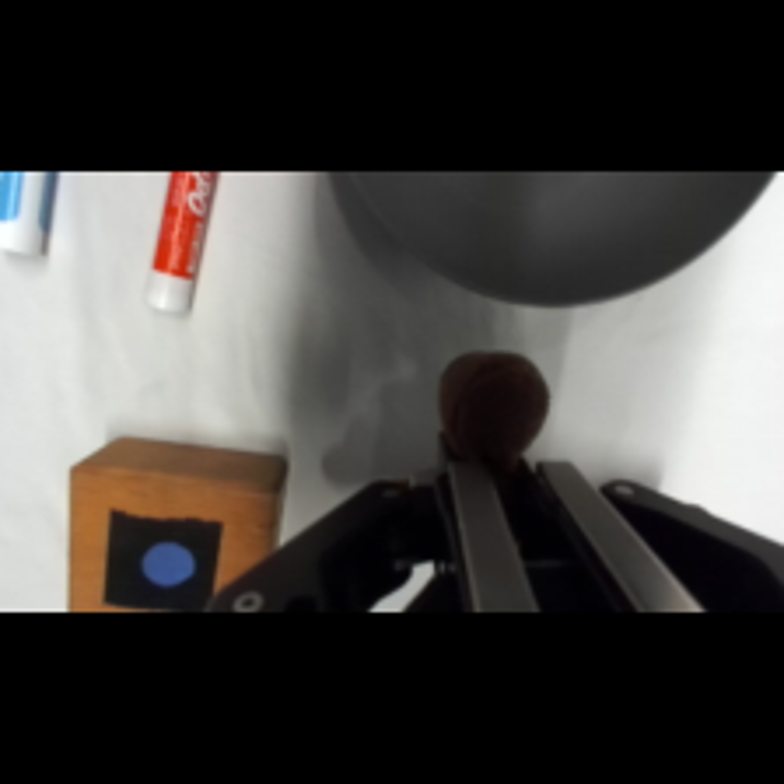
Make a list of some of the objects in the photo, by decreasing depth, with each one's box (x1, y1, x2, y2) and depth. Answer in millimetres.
- dark gray bowl: [354, 172, 777, 304]; 199 mm
- wooden block: [70, 438, 287, 612]; 194 mm
- red glue stick: [147, 172, 217, 312]; 182 mm
- blue and white tube: [0, 172, 56, 256]; 177 mm

